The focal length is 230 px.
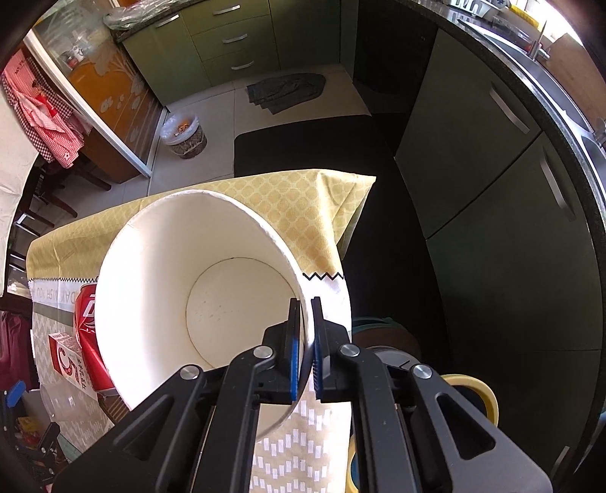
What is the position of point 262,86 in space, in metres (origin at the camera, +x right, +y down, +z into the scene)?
(-0.257, -1.098, 1.275)

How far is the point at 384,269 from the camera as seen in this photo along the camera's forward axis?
0.848 m

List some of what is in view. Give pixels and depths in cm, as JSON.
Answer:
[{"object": "paper bowl", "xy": [212, 288], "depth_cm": 18.2}]

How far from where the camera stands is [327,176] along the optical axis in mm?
205

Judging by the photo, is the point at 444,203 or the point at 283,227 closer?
the point at 283,227

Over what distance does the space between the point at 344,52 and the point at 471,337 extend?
1615mm

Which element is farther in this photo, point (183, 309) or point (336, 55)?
point (336, 55)

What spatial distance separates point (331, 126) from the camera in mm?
1113

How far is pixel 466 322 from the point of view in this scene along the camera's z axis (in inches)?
23.27

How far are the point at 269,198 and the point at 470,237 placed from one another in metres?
0.610

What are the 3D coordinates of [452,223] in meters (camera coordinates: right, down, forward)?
(0.475, -0.085, 0.619)

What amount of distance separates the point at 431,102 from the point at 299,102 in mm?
907

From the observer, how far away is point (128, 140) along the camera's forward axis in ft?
3.040

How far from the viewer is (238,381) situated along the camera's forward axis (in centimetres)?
6.3

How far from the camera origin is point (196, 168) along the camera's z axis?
114.1 centimetres

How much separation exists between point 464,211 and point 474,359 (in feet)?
1.548

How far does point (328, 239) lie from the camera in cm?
19.9

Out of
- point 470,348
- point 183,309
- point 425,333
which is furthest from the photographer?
point 425,333
